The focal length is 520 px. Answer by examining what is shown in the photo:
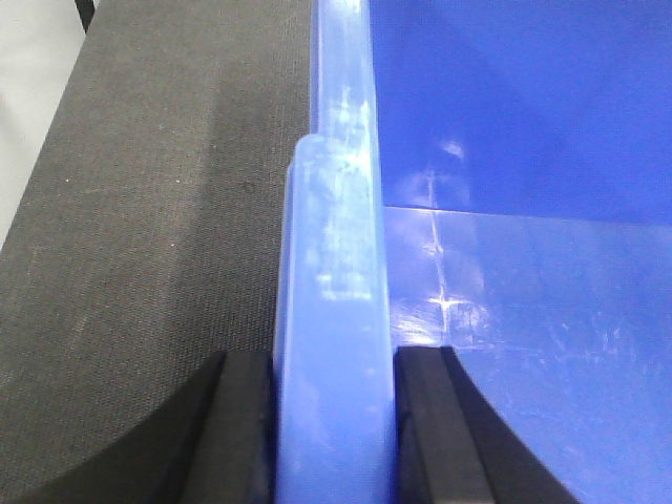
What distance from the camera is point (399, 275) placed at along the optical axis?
1.021ft

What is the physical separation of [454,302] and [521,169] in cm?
8.7

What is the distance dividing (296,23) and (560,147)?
0.31 meters

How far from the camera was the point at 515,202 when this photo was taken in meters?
0.33

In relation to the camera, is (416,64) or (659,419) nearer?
(416,64)

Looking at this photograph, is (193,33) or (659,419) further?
(193,33)

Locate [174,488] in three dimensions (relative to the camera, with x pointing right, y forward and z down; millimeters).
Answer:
(-19, 68, 34)

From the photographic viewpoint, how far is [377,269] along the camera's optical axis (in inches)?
4.09

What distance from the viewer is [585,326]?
309mm

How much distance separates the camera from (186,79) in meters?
0.46

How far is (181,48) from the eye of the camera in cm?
47.9

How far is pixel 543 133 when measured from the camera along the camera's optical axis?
0.901ft

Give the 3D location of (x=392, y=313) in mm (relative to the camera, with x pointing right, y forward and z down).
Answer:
(39, 298, 48)

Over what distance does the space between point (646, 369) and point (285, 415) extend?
0.29 metres

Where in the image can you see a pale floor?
[25, 96]

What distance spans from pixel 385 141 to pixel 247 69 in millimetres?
227

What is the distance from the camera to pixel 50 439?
0.28m

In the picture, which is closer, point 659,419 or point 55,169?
point 659,419
